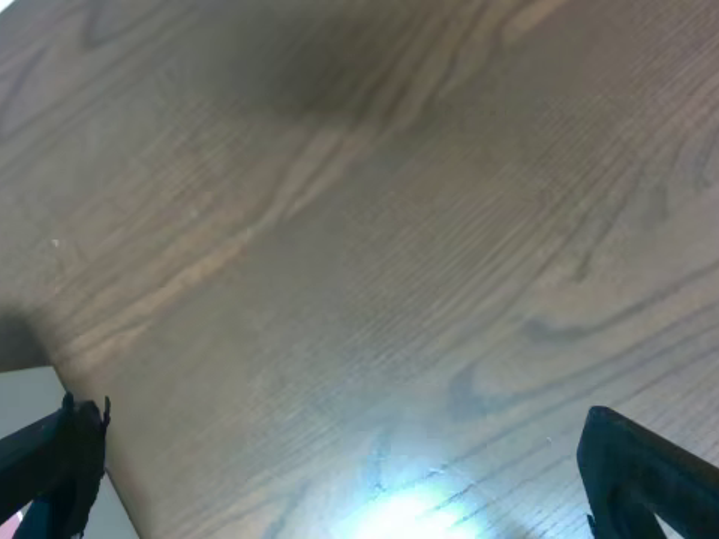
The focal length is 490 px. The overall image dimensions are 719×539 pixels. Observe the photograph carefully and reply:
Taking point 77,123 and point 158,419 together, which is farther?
point 77,123

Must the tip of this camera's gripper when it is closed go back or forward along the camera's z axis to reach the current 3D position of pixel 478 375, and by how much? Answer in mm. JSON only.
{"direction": "forward", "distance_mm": 276}

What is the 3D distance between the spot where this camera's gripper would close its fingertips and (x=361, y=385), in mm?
291

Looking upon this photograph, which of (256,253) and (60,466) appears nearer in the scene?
(60,466)

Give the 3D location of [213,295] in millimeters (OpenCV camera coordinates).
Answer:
(-122, 22, 402)

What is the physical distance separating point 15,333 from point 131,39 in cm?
28.7

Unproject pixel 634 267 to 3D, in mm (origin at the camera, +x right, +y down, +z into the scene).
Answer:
(202, -2, 364)

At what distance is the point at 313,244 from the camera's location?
39.6cm

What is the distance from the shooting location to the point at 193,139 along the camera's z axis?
16.44 inches

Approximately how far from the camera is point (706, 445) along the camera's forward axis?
1.142ft

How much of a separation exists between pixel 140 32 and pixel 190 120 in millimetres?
103

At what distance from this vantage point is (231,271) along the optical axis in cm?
40.2

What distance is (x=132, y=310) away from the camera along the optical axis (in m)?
0.410

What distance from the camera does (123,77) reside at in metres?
0.432

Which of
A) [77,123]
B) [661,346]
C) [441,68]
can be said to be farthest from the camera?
[77,123]

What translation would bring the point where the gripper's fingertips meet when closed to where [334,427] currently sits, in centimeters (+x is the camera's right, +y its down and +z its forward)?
(-1.5, 8.9, 28.6)

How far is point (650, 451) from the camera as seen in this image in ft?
0.252

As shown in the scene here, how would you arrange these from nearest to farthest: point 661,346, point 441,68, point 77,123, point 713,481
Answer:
point 713,481 < point 661,346 < point 441,68 < point 77,123

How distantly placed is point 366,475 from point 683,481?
33.3 cm

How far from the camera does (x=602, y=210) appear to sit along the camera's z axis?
1.216 ft

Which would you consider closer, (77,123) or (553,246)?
(553,246)

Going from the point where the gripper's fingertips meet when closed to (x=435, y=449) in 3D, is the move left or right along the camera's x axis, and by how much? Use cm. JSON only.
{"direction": "right", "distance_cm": 6.1}

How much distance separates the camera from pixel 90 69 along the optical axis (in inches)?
17.20

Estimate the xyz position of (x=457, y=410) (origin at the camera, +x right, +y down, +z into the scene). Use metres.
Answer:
(0.074, 0.107, 0.370)

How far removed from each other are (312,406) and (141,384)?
0.149 meters

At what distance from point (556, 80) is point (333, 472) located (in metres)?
0.352

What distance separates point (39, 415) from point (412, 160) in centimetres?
35.8
